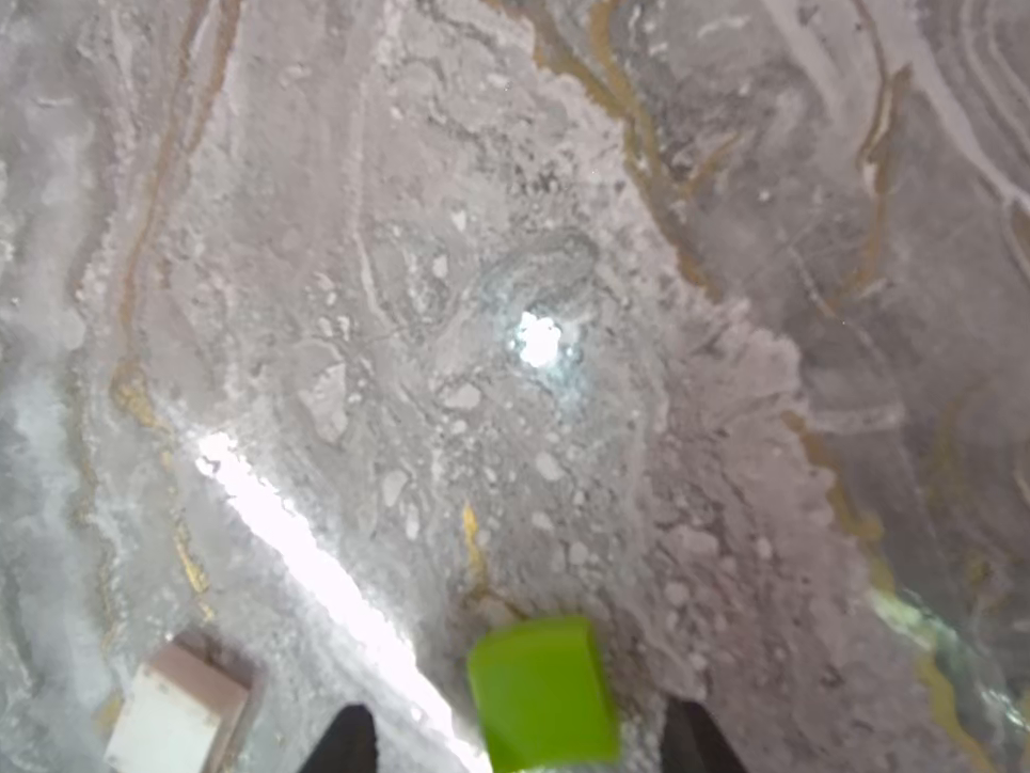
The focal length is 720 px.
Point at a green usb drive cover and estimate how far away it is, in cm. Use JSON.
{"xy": [540, 692], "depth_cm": 9.9}
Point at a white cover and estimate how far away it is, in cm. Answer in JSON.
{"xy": [180, 724], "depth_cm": 11.0}
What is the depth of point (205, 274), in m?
0.112
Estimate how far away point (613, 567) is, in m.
0.103
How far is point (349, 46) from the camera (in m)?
0.105
